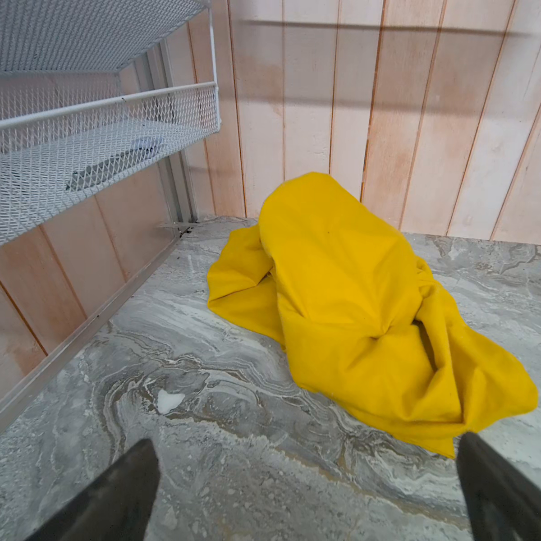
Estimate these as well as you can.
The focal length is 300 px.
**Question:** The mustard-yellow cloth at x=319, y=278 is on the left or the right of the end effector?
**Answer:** right

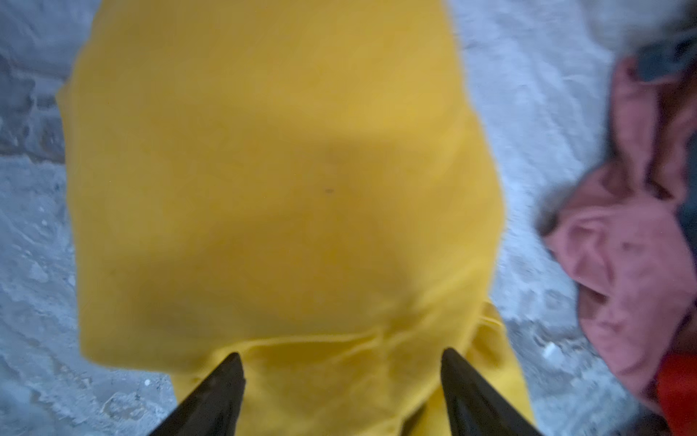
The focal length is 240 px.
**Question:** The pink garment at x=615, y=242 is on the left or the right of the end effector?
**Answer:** right

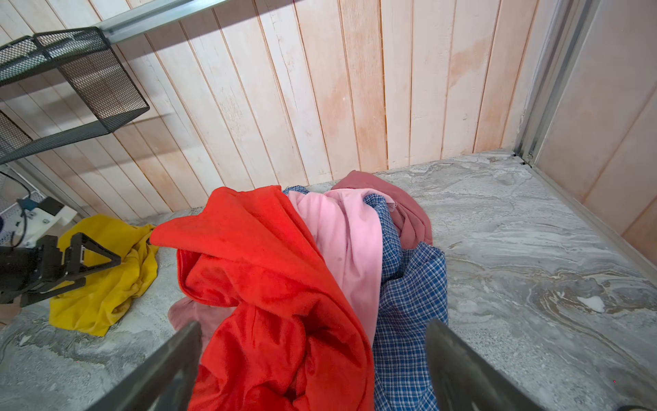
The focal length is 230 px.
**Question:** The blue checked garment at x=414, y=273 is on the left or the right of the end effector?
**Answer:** right

